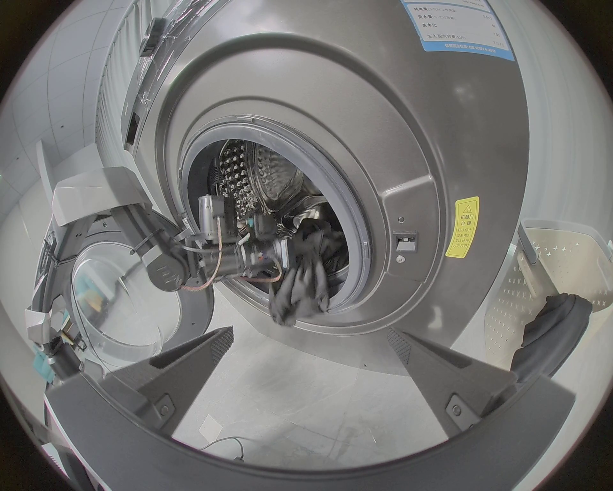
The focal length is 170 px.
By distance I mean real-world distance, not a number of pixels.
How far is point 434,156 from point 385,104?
4.6cm

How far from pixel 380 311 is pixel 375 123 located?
0.223m

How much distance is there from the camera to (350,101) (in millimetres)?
89

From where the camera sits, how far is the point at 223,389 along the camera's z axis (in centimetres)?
45.6

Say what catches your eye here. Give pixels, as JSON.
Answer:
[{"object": "thin dark cable", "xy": [224, 439]}, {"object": "white tiled wall", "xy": [57, 109]}, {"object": "small pale square scrap", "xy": [209, 423]}]

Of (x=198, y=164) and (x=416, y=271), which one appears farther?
(x=198, y=164)

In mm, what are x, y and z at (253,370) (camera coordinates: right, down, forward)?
(-191, 454, 500)

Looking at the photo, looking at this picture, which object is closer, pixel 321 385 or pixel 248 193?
pixel 321 385

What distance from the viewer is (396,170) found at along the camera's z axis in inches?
4.18

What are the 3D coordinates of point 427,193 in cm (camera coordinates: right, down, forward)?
(8.9, -3.9, 10.3)

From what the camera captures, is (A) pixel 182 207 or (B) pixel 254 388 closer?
(A) pixel 182 207

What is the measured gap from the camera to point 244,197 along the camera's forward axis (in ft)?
1.737

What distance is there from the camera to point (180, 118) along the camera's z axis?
0.148 m

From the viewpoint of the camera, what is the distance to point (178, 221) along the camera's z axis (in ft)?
1.020

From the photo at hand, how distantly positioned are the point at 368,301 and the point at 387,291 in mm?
37

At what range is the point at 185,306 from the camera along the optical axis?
330 mm

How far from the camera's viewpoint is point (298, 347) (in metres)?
0.509

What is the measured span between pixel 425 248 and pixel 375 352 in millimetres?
275
